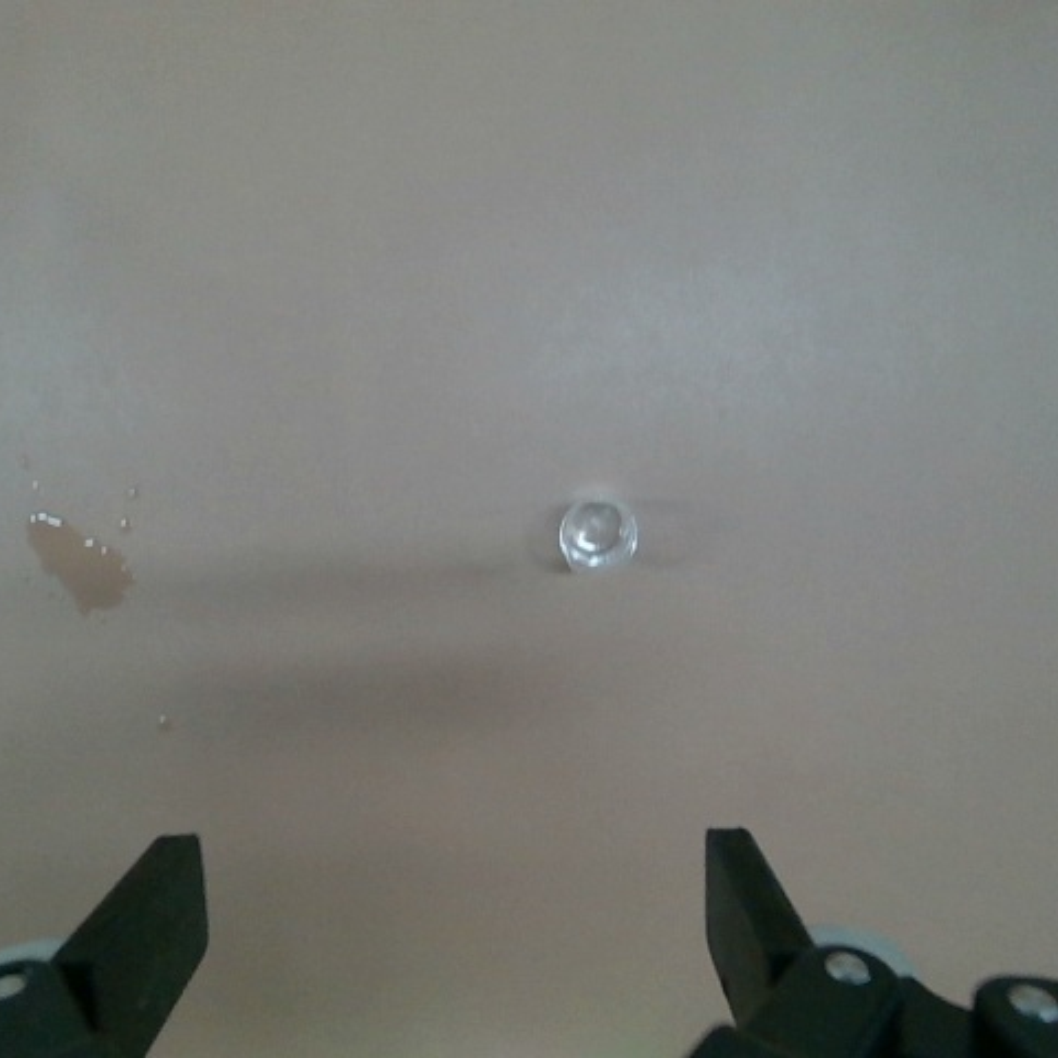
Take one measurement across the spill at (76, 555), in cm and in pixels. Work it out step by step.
True size ~ 9.0 cm
Edge pixels: (40, 512), (118, 604)
Apparent size = sqrt((118 - 40)**2 + (604 - 512)**2) = 121 px
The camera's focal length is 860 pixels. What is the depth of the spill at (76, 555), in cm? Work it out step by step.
Distance = focal length * true size / apparent size = 860 * 9.0 / 121 = 64.0 cm
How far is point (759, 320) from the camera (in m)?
0.592
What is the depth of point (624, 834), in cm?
64.4
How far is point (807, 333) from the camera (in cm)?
59.1
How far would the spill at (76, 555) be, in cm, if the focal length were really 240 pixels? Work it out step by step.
Distance = focal length * true size / apparent size = 240 * 9.0 / 121 = 17.9 cm
